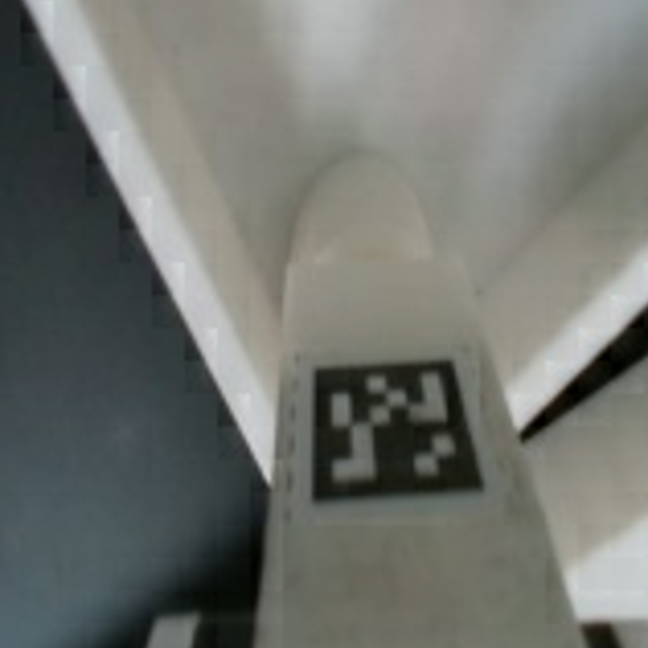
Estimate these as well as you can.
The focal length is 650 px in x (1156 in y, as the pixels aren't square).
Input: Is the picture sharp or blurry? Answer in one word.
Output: Blurry
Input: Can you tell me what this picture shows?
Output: A blurry close-up shows a pale, round-tipped finger-like part with a black-and-white square marker on it, in front of whitish angled surfaces with a dark area to the left.
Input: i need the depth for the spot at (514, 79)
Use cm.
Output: 14.1cm
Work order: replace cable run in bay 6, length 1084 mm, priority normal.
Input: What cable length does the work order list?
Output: 1084 mm
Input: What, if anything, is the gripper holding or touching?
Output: Nothing is clearly held, and it's hard to tell whether the pale finger's tip is touching the whitish surface behind it.
